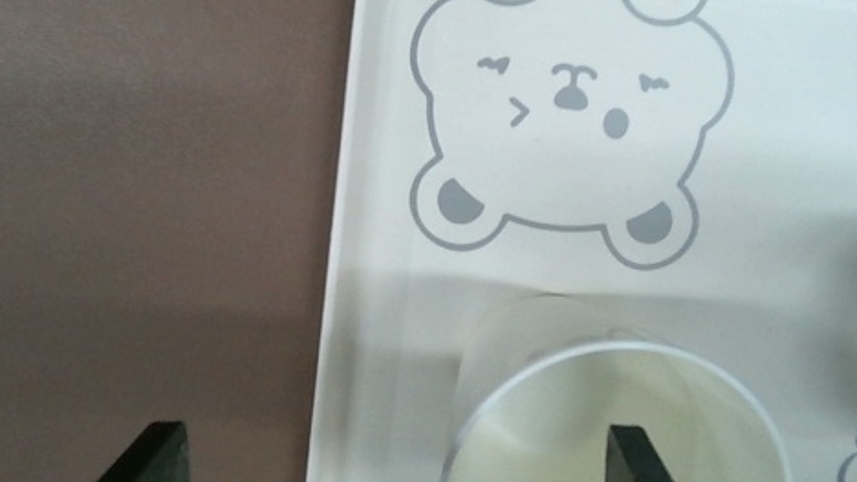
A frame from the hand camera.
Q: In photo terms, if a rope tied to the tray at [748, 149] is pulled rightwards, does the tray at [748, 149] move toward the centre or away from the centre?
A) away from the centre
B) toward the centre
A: A
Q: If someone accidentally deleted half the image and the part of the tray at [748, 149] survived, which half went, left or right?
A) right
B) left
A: B
